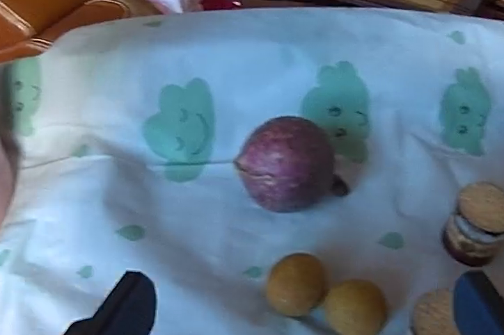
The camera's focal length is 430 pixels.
Operator: Ranking the objects by how close they appear to the image's bottom edge, closest first, does the purple fruit at column 286, row 162 rank above the tan fruit at column 298, row 278?
Robot: no
Operator: If y counts upward from the bottom of the image, does max(y of the purple fruit at column 286, row 162, y of the tan fruit at column 298, row 278) equal the y of the purple fruit at column 286, row 162?
Robot: yes
Operator: Lit by the same flash from equal distance, which of the tan fruit at column 298, row 278 or the purple fruit at column 286, row 162 would block less of the light?
Robot: the tan fruit
Operator: Which would you need a bigger bag to carry, the tan fruit at column 298, row 278 or the purple fruit at column 286, row 162?
Robot: the purple fruit
